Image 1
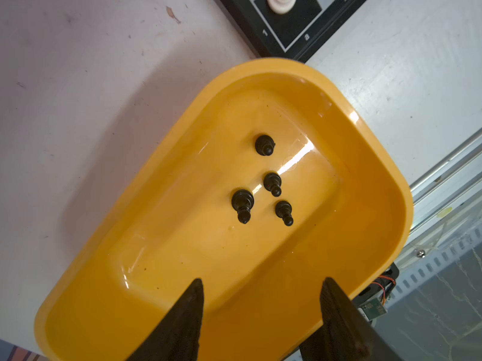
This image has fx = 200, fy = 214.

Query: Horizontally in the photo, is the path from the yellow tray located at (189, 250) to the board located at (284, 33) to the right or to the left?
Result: right
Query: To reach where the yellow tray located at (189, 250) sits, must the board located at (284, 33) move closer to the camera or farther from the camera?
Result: farther
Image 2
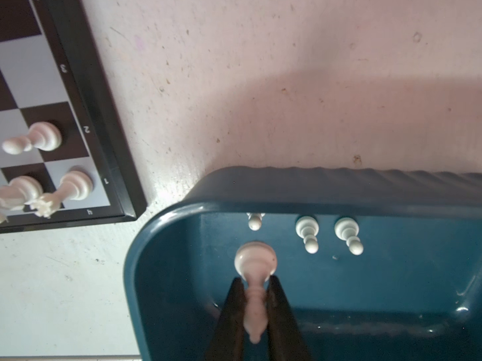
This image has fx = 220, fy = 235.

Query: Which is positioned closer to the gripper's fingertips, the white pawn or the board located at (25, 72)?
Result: the white pawn
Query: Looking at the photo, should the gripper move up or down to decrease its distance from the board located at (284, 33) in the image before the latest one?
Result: up
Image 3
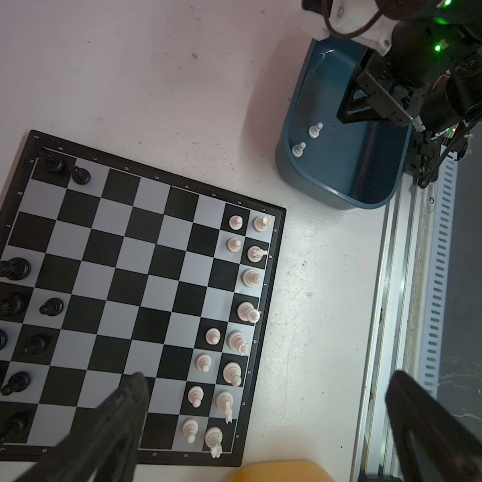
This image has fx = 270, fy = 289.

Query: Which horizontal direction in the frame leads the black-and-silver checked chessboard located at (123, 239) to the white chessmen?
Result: right
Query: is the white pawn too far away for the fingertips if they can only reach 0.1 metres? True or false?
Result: true
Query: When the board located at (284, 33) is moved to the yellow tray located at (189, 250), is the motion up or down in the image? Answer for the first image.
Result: down
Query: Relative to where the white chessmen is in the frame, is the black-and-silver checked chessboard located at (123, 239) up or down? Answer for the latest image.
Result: up
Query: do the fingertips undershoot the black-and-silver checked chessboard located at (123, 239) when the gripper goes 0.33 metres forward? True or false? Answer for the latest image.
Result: false
